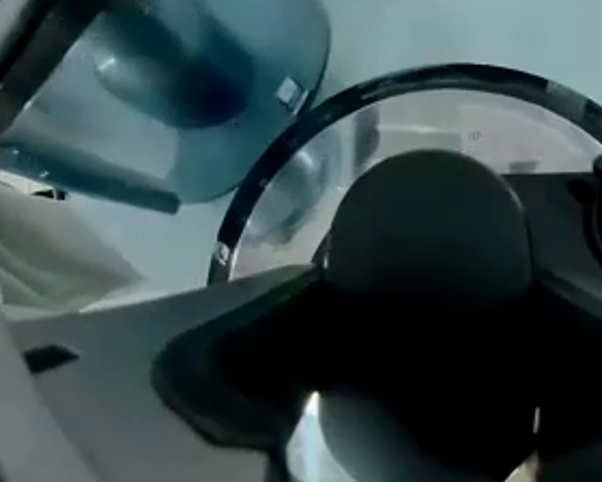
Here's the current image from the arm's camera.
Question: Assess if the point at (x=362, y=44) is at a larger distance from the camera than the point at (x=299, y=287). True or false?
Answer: True.

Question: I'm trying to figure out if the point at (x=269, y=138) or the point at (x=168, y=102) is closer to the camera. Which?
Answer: The point at (x=168, y=102).

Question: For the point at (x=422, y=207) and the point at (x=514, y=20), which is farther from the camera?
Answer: The point at (x=514, y=20).

